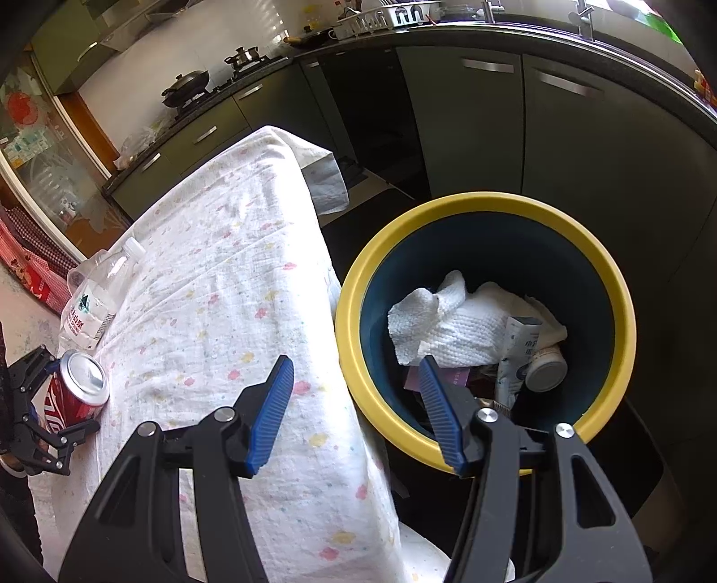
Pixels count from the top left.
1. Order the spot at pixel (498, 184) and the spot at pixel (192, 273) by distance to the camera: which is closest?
The spot at pixel (192, 273).
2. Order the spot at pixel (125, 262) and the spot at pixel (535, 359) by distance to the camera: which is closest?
The spot at pixel (535, 359).
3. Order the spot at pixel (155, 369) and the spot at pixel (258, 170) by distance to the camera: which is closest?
The spot at pixel (155, 369).
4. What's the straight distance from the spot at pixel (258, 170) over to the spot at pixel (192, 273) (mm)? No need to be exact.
About 153 millimetres.
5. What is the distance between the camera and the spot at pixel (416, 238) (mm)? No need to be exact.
About 243 millimetres.
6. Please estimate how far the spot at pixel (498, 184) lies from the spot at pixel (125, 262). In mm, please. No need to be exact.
About 778 millimetres.
